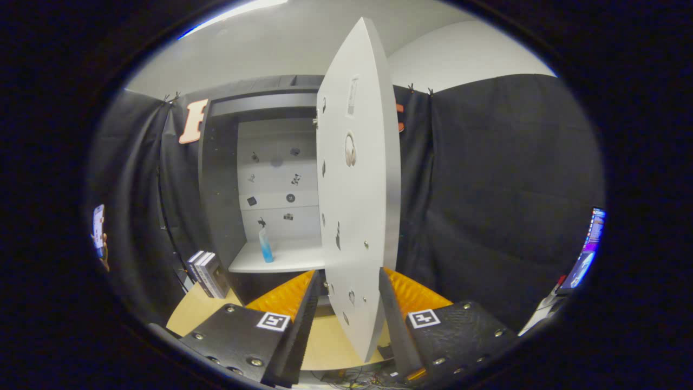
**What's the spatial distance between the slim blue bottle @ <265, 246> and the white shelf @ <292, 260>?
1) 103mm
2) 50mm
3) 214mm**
1)

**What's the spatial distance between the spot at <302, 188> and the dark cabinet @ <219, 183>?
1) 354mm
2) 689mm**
1)

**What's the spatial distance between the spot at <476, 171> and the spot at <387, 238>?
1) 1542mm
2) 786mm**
2)

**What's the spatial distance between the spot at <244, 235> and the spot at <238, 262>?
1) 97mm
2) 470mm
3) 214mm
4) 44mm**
3)

